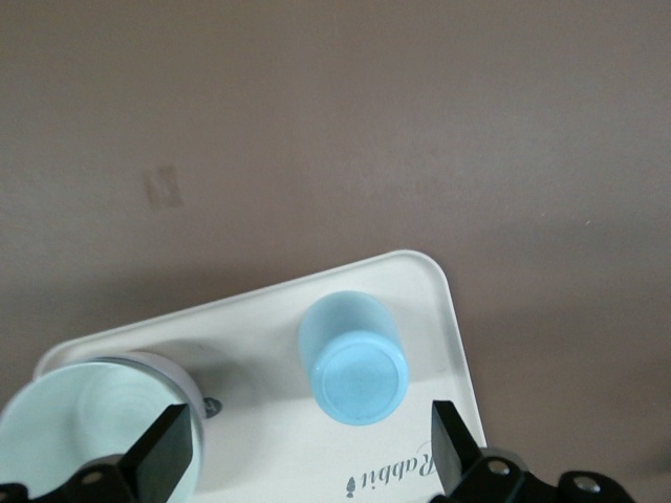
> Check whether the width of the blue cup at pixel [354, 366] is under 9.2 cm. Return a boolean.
true
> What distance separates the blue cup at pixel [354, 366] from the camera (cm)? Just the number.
23.3
